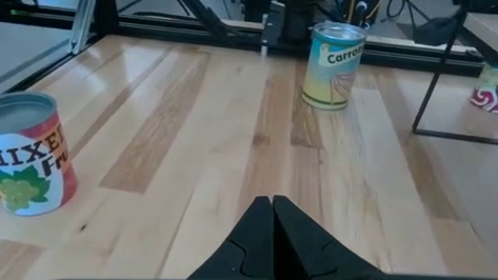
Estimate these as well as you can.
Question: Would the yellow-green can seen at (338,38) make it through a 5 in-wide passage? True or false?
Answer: true

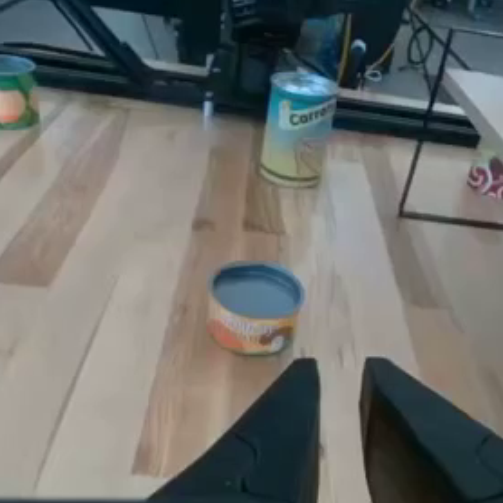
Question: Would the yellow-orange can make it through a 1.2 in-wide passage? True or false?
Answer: false

